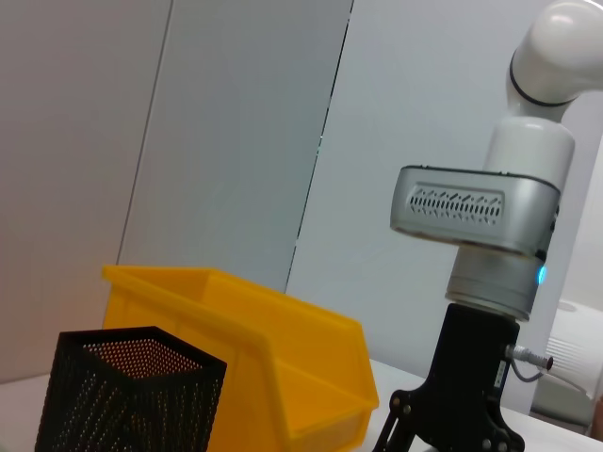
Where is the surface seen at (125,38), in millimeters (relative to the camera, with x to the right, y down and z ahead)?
(-156, -176, 535)

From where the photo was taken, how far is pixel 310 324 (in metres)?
0.530

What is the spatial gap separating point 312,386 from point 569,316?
2537 mm

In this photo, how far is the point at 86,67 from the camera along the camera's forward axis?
1.653ft

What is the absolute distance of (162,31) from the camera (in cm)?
57.3

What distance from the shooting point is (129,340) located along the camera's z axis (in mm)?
375

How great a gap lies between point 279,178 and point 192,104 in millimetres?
247

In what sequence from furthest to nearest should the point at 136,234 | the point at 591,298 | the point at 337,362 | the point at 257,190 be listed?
the point at 591,298, the point at 257,190, the point at 136,234, the point at 337,362

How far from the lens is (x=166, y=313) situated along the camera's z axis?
1.496ft

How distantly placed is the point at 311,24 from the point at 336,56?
4.29 inches

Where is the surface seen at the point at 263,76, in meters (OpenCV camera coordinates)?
(-0.042, -0.199, 0.753)

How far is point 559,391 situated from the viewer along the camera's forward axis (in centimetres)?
264.4

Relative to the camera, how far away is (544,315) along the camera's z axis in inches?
32.93

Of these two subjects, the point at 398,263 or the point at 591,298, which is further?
the point at 591,298

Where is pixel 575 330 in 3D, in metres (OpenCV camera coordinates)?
(1.299, 0.472, 2.691)

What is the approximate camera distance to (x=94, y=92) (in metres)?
0.517

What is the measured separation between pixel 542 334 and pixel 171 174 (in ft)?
1.882

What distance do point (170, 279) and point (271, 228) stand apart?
13.44 inches

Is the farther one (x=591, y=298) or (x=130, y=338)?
(x=591, y=298)

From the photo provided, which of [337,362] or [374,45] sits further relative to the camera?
[374,45]

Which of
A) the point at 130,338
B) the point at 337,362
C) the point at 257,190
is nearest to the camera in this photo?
the point at 130,338

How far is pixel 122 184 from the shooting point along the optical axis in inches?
22.65

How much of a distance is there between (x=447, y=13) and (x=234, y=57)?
0.377 meters
